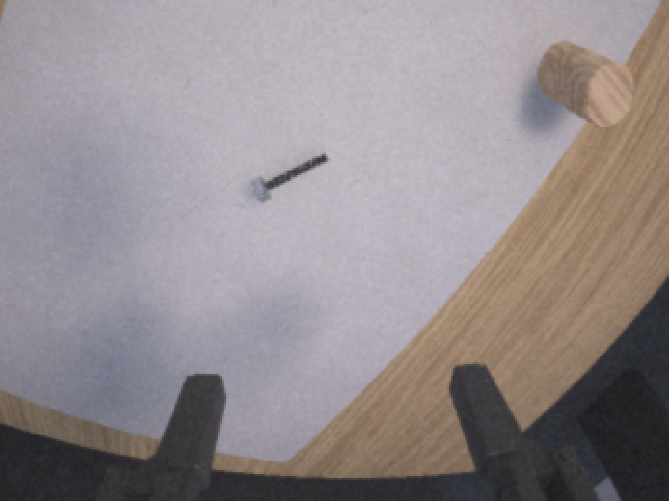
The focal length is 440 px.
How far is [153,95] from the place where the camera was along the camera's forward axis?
20.6cm

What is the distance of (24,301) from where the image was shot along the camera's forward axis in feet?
0.895

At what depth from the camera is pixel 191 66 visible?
0.201 m

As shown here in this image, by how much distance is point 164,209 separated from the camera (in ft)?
0.815

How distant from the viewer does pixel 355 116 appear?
234 mm

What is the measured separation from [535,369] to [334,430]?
232mm

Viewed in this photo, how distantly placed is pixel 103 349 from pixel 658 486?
242.1cm

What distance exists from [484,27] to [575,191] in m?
0.156

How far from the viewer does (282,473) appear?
0.495 meters

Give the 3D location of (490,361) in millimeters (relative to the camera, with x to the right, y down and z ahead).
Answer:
(158, 114, 413)

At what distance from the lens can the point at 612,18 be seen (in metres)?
0.214

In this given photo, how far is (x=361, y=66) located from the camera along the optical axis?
0.710 ft

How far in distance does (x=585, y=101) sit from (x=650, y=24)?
124 millimetres

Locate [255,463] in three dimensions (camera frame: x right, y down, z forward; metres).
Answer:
(-0.091, 0.254, 0.469)
